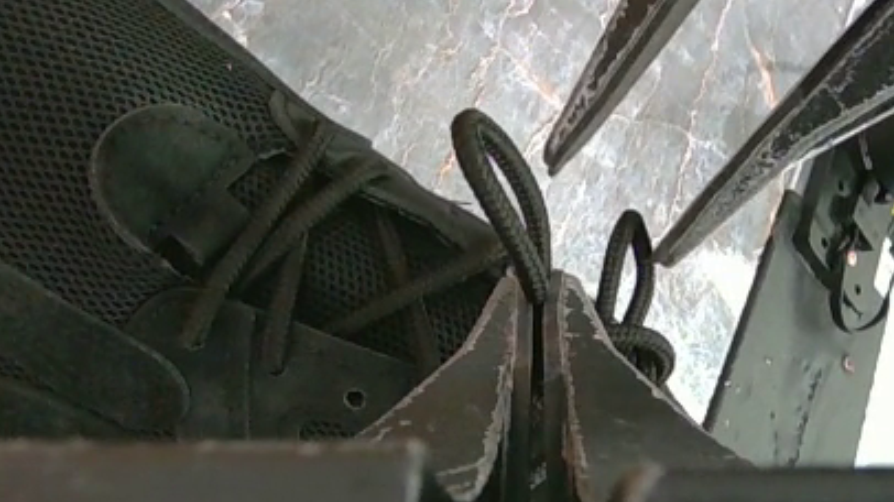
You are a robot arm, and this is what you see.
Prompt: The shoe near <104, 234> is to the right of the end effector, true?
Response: nope

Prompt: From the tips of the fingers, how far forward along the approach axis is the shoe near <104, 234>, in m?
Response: 0.007

